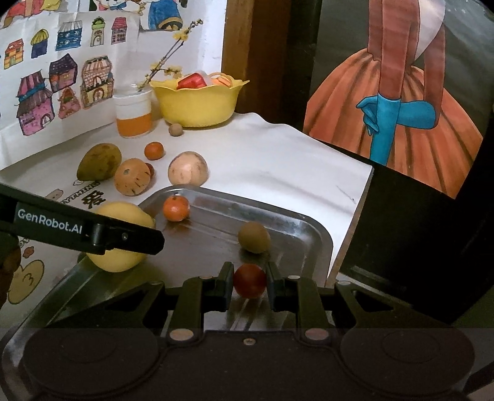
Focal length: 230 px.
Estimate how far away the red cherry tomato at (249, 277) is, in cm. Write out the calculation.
True size ≈ 2.1 cm
Opposite edges: (249, 263), (249, 298)
Size in pixels = 298 - 263 = 35 px
Distance from the camera = focal length · true size / size in pixels = 230 · 2.1 / 35 = 13.8 cm
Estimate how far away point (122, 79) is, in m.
0.377
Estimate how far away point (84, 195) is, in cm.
26.1
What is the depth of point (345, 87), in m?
0.581
